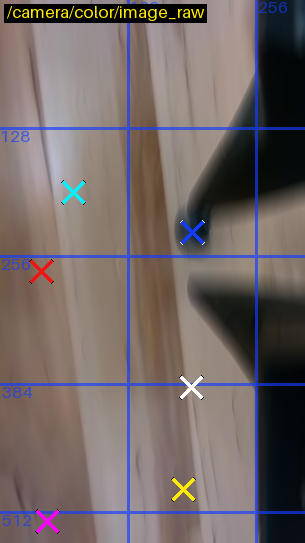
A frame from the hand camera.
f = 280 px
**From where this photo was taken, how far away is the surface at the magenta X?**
about 9.4 cm

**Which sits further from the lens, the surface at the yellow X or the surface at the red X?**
the surface at the yellow X

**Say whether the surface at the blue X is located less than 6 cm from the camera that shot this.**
nope

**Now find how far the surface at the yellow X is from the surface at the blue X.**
about 10.9 cm

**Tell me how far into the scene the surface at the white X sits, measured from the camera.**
about 11.8 cm

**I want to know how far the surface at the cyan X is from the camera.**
about 9.9 cm

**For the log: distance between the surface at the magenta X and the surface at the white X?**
about 6.9 cm

